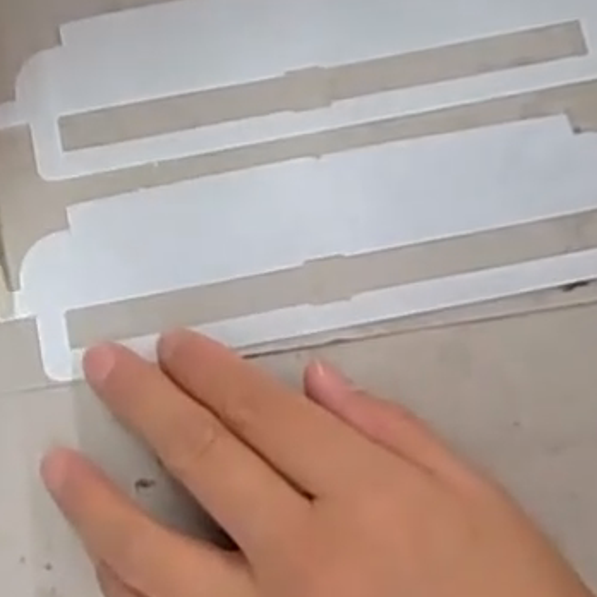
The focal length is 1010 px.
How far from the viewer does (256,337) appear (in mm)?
289

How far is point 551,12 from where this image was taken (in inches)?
12.53

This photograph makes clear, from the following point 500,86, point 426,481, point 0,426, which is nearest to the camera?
point 426,481

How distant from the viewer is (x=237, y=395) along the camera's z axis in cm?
25.5

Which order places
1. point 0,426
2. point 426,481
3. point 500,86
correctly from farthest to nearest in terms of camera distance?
point 500,86, point 0,426, point 426,481

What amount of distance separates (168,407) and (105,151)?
0.086 metres

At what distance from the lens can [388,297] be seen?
0.292m

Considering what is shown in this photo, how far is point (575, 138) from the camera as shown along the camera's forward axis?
307 mm

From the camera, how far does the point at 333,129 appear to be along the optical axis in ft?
1.000

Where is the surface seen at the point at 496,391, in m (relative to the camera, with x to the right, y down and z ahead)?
(0.055, 0.026, 0.289)

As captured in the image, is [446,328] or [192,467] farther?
[446,328]

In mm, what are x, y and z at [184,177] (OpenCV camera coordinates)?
(-34, -36, 299)

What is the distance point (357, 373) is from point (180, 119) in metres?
0.093

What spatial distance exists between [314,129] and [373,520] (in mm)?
125

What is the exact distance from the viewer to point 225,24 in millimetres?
313

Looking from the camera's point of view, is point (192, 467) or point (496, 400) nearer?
point (192, 467)

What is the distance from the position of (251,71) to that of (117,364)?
10.0 cm

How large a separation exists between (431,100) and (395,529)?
13.7cm

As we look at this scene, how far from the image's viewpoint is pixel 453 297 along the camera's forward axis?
0.963ft

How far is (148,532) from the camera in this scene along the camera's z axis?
0.243 metres

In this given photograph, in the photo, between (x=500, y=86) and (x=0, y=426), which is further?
(x=500, y=86)

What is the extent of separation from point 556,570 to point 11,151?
190 mm

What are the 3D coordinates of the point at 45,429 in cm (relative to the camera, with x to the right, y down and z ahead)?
(-7.1, 3.7, 28.1)
